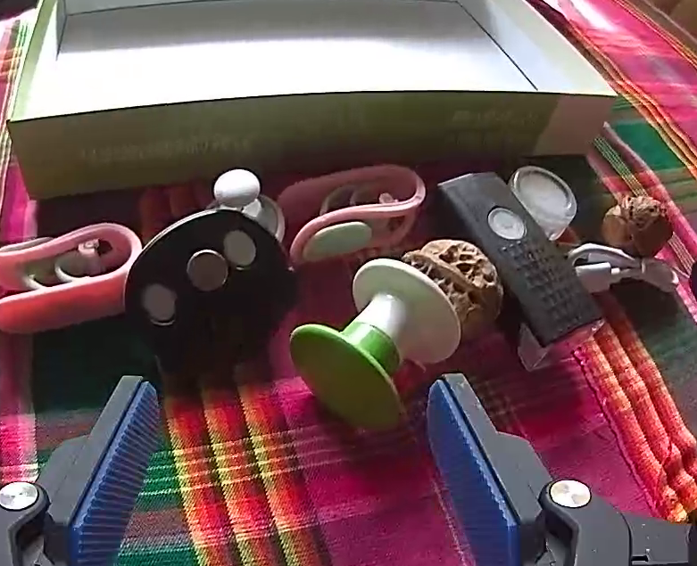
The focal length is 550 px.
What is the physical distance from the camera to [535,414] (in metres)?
0.16

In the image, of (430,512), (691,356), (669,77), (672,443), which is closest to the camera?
(430,512)

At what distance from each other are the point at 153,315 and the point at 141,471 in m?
0.05

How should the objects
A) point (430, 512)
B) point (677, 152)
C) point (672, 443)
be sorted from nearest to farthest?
point (430, 512), point (672, 443), point (677, 152)

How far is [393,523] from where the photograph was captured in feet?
0.43

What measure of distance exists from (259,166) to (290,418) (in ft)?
0.29

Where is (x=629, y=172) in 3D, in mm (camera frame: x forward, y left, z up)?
(240, -138, 51)

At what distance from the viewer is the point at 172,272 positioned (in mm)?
141

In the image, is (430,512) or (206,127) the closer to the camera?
(430,512)

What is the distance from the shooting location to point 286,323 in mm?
160

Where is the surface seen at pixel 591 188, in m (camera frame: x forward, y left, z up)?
(0.226, -0.109, 0.040)

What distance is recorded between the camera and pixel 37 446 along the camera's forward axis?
124 mm

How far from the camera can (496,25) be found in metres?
0.28

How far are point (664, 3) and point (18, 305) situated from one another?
34.30 inches

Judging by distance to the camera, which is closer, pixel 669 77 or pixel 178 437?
pixel 178 437

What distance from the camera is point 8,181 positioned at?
6.82 inches

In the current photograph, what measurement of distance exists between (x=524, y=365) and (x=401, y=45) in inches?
7.22

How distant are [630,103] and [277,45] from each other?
0.675 ft

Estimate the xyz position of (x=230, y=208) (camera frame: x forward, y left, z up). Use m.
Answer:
(0.148, 0.032, 0.021)

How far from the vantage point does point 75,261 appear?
5.63 inches

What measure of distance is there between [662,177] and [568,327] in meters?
0.15

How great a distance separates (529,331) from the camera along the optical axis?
15.2 cm

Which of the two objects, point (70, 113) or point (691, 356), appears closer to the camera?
point (70, 113)
